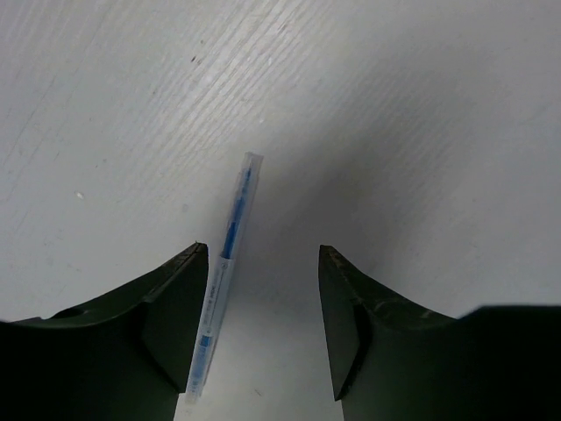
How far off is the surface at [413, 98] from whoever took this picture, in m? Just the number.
0.155
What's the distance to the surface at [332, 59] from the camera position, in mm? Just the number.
151
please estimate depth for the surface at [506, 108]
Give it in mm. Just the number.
154
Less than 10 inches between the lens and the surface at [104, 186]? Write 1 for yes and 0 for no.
1
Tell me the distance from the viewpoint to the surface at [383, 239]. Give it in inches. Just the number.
6.9
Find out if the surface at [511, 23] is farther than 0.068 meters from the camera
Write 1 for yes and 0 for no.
1
